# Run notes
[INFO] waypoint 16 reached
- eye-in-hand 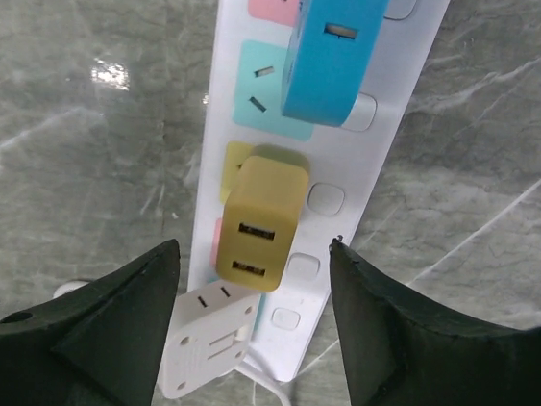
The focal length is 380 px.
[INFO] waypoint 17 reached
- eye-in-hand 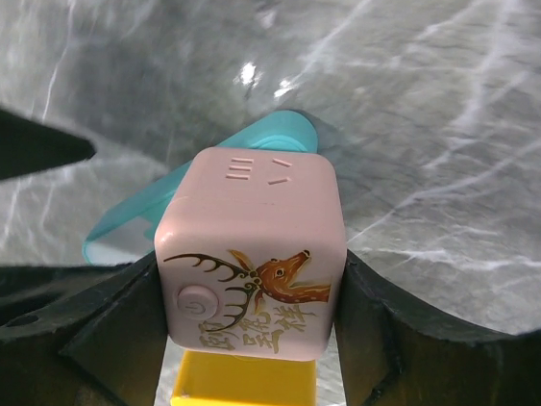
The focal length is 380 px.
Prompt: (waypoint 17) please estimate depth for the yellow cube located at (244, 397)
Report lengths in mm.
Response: 146

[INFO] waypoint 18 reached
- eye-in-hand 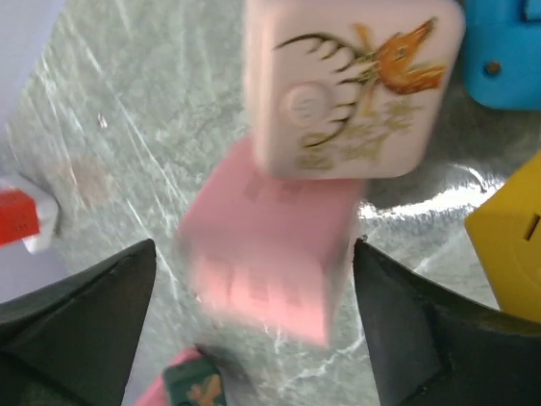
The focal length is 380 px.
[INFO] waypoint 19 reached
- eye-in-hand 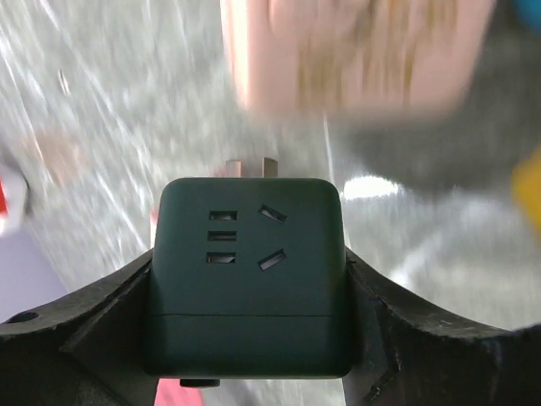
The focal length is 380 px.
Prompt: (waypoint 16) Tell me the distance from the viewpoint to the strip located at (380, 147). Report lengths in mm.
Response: 154

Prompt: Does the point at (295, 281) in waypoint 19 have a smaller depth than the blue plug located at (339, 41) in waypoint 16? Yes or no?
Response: No

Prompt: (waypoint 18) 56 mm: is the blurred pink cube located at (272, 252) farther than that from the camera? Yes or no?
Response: Yes

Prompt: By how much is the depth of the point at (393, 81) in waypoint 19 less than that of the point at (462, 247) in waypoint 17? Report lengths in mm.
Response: 91

